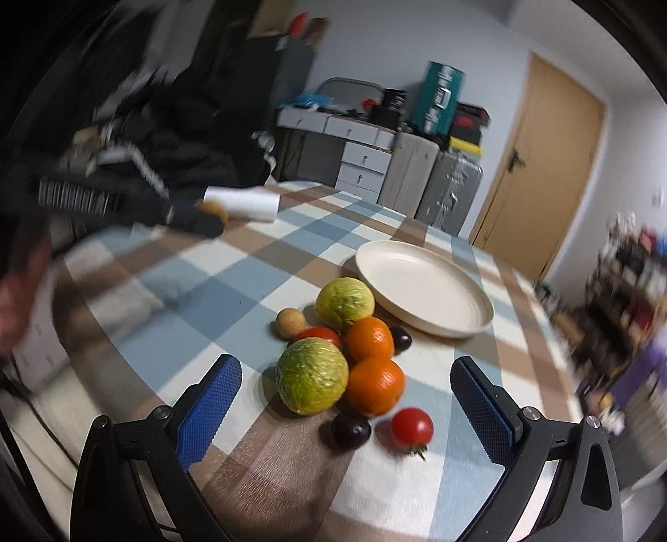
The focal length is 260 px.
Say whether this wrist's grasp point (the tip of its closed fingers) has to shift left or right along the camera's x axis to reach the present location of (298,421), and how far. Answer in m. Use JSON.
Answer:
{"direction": "left", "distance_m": 0.033}

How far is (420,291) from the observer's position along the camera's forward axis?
0.33 metres

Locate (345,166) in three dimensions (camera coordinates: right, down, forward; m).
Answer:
(-0.004, -0.920, 1.782)

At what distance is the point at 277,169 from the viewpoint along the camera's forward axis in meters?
2.14

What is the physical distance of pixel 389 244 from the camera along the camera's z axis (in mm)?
385

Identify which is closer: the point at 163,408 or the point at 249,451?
the point at 163,408

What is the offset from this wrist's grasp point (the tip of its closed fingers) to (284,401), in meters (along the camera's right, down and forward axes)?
(-0.037, 0.030, 0.009)

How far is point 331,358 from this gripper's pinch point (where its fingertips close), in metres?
0.02

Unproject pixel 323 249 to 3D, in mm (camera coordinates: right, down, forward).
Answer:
(-32, -56, 364)

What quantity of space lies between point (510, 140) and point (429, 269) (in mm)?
2207

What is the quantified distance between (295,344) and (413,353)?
0.421 feet

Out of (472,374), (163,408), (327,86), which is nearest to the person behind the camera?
(163,408)

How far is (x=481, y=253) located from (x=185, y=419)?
693 mm

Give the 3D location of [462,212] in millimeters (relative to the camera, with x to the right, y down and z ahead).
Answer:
(834, -543, 1651)

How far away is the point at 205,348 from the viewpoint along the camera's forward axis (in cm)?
17.6

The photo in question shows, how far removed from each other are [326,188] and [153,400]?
0.68 m

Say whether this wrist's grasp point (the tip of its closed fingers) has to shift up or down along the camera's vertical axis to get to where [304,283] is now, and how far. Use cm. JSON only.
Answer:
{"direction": "up", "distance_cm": 4.2}

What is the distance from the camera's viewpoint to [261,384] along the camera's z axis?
0.549 feet

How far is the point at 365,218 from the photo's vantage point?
21.58 inches

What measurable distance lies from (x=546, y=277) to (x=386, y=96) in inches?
88.30

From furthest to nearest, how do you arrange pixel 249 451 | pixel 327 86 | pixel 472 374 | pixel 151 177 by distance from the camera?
pixel 327 86 > pixel 151 177 > pixel 249 451 > pixel 472 374

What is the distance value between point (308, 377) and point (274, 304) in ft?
0.40

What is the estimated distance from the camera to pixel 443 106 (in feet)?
4.53

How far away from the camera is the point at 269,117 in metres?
1.73

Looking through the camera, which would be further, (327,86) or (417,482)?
(327,86)

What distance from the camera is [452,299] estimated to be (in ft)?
1.10
